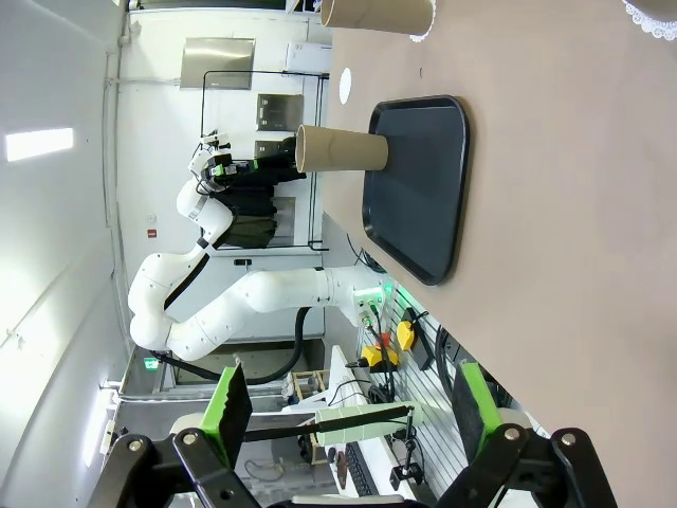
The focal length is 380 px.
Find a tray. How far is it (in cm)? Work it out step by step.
Position in the image: (413, 200)
Opposite edges: (406, 268), (422, 97)
Size in pixels = sqrt((422 - 406)^2 + (268 - 97)^2) = 172 px
Real size: about 26.3 cm
Distance = focal length * real size / size in pixels = 380 * 26.3 / 172 = 58.1 cm
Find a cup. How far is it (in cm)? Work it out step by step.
Position in the image: (323, 148)
Opposite edges: (341, 130), (341, 169)
Size in pixels = 169 - 130 = 39 px
Real size: about 7.0 cm
Distance = focal length * real size / size in pixels = 380 * 7.0 / 39 = 68.2 cm
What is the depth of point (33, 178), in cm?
205.3
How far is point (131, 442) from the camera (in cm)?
9.5
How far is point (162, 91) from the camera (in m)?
3.675
